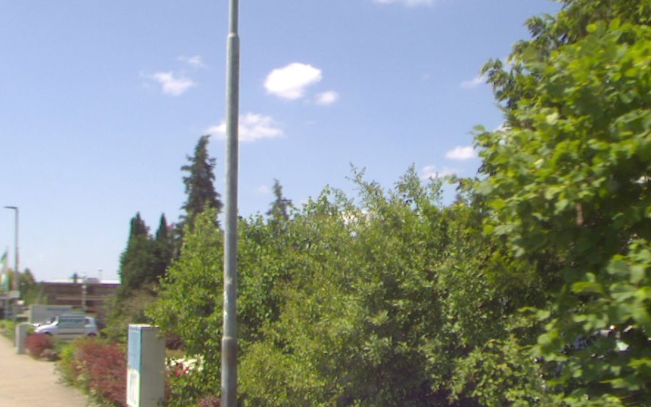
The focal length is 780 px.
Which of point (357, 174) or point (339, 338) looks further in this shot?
point (357, 174)

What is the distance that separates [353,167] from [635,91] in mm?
2772

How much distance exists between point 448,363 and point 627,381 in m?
1.54

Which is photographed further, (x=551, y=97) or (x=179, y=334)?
(x=179, y=334)

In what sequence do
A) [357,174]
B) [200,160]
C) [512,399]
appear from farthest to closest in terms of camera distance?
[200,160] > [357,174] > [512,399]

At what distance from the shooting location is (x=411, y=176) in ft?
22.1

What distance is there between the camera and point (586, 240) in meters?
4.56

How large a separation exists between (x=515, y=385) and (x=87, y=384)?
10409mm

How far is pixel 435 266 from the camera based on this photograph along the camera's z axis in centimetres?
638

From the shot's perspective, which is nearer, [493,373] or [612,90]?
[612,90]

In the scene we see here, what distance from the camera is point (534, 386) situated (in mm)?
5327

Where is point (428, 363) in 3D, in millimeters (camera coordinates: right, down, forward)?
(789, 1175, 5879)

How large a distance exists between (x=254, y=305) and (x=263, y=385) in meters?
1.89

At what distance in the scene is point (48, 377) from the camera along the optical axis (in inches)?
733

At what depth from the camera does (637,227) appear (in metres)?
4.45

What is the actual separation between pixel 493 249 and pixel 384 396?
1.36 meters

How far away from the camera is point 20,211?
3784 cm

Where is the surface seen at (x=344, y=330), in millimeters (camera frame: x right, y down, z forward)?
(134, 900, 5670)

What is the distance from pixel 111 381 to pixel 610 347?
9125mm

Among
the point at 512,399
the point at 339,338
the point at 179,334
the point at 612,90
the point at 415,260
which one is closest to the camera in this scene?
the point at 612,90

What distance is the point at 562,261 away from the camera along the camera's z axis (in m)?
5.65

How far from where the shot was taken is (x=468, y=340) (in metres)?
5.76

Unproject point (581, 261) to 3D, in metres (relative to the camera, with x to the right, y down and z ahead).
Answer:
(1.48, 0.33, 4.53)
